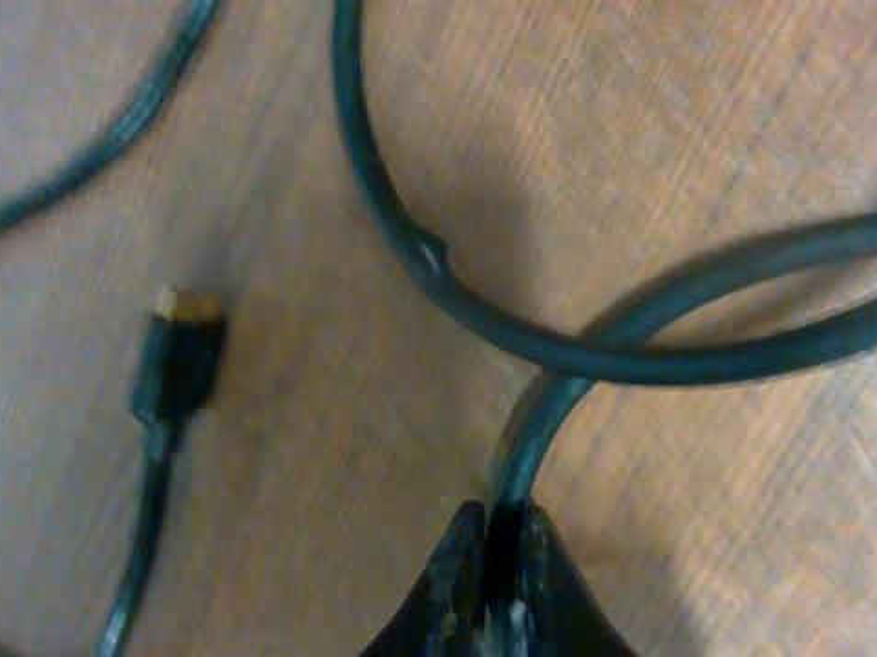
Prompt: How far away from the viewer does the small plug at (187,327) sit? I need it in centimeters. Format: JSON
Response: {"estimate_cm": 12.0}

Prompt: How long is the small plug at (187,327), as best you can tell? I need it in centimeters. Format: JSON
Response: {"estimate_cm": 3.0}

